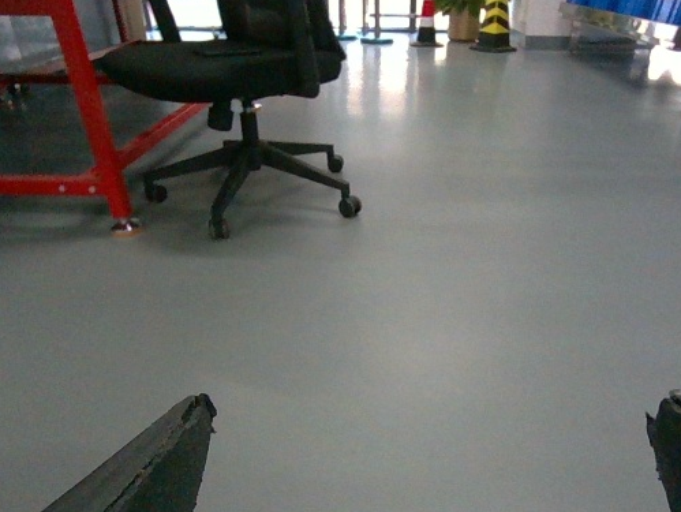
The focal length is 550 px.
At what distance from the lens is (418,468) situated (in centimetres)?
79.3

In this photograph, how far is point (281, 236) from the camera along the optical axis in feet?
4.916

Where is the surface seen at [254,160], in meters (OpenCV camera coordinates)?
(-0.250, -0.278, 1.645)

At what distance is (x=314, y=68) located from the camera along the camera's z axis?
139.9 cm

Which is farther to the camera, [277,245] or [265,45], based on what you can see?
[265,45]

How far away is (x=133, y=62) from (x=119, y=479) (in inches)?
59.15

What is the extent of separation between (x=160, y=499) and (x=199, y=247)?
1.412 meters

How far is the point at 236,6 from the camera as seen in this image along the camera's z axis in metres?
1.720

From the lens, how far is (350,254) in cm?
139.5

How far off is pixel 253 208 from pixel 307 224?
0.692 ft

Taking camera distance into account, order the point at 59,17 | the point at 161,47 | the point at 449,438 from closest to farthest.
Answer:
the point at 449,438 → the point at 59,17 → the point at 161,47

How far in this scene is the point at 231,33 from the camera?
176.0 centimetres

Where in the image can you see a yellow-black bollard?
(494,11)

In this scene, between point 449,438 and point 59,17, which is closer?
point 449,438

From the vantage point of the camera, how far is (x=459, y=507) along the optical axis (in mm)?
731

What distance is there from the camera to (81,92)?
1375 mm

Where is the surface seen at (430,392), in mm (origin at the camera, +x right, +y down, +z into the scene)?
(157, 239, 936)

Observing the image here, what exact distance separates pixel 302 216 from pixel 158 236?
39.6 centimetres
